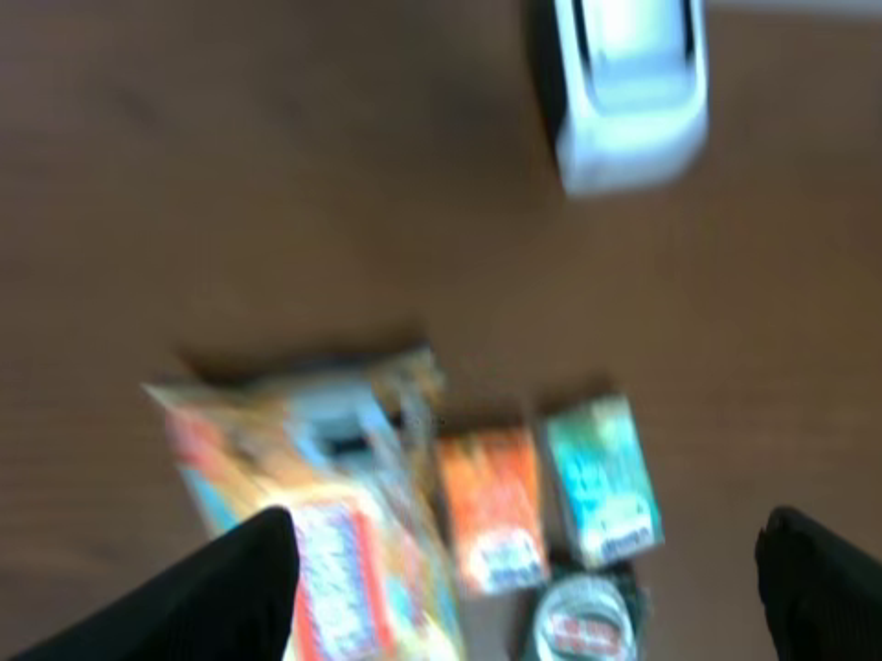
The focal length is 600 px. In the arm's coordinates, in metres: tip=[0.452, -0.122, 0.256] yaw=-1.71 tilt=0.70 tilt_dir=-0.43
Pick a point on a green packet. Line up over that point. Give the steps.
Green packet: pixel (610, 504)
Where the gripper would land: (414, 484)
Gap right in the picture ~ 0.106 m
Gap up in the picture ~ -0.009 m
Picture right, in the arm's axes = (cos(yaw), sin(yaw)) = (cos(-1.71), sin(-1.71)) = (-0.139, -0.990)
Picture up, in the arm's axes = (-sin(yaw), cos(yaw)) = (0.990, -0.139)
Move = gap right * picture right + gap up * picture up = 0.106 * (-0.139, -0.990) + (-0.009) * (0.990, -0.139) = (-0.024, -0.104) m
Goal = tip + move = (0.452, -0.122) + (-0.024, -0.104) = (0.428, -0.226) m
Distance to move = sqrt((-0.024)**2 + (-0.104)**2) = 0.107 m
Lined up to begin with (within 0.02 m)? 0.107 >= 0.02, so no
